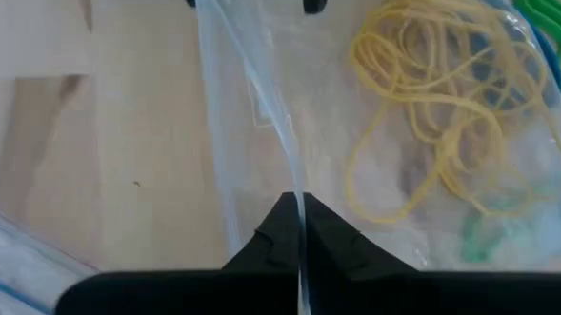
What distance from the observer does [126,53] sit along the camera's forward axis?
13.7cm

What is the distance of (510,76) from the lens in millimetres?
164

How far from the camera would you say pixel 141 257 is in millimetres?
122

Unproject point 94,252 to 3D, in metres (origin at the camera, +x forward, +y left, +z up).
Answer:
(0.119, 0.074, -0.038)

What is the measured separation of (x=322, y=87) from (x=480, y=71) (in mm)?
87

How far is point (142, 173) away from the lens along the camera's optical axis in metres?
0.128

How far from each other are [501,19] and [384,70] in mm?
74

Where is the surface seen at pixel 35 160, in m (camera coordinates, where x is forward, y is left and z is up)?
(0.121, 0.099, -0.001)

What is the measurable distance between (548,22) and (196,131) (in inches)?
8.36

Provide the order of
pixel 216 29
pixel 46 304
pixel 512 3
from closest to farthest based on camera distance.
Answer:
pixel 46 304 < pixel 216 29 < pixel 512 3

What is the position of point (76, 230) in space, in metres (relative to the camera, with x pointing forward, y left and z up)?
(0.119, 0.081, -0.029)

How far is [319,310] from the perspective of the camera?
8.3 cm

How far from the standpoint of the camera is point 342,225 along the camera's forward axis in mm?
79

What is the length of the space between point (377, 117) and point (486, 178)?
0.063m

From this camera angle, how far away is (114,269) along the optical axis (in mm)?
120

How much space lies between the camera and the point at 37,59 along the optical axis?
0.129 metres

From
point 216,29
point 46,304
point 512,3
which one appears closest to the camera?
point 46,304

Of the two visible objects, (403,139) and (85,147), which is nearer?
(85,147)

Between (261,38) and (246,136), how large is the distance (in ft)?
0.160

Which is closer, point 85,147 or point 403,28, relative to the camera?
point 85,147

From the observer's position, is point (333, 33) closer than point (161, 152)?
No

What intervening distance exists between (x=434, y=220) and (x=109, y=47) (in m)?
0.170

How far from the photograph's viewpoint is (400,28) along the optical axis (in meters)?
0.161
